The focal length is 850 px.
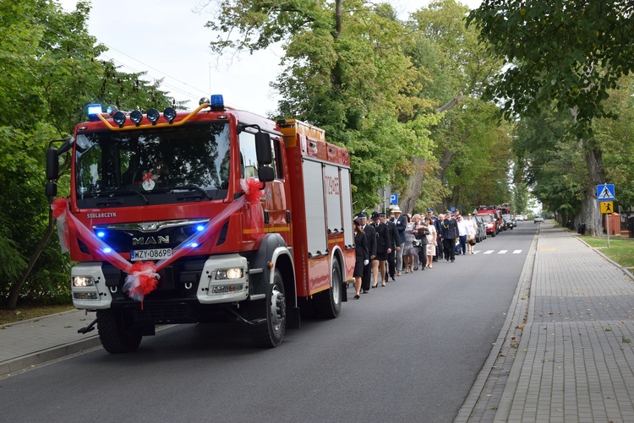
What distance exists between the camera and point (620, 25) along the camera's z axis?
1061cm

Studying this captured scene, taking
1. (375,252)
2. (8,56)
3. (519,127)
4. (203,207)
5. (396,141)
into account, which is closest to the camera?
(203,207)

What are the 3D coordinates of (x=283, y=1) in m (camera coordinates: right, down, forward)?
(-1.24, -7.81, 31.36)

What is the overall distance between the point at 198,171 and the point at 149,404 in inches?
131

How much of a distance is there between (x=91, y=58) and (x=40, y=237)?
13.6 feet

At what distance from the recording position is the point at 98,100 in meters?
16.0

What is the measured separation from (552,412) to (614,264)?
1952cm

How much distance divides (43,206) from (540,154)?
48.9 m

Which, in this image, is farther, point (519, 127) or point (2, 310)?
point (519, 127)

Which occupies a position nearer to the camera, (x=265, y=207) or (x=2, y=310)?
(x=265, y=207)

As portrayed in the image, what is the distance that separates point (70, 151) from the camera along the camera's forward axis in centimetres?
1151

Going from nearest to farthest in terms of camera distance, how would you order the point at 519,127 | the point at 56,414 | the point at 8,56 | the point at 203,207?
the point at 56,414
the point at 203,207
the point at 8,56
the point at 519,127

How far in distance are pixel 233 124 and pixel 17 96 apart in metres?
5.36

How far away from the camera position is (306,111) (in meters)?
30.8

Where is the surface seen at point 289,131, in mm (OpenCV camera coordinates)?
(-399, -1166, 12273)

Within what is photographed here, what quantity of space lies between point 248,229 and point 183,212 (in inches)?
31.2

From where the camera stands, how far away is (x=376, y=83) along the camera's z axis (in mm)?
33094

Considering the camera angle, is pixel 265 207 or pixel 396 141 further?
pixel 396 141

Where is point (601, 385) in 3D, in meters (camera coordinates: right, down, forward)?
(2.51, 1.54, 7.47)

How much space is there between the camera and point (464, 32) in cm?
6131

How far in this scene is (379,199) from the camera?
113 feet

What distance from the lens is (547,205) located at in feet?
217

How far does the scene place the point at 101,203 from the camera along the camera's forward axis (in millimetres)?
10180
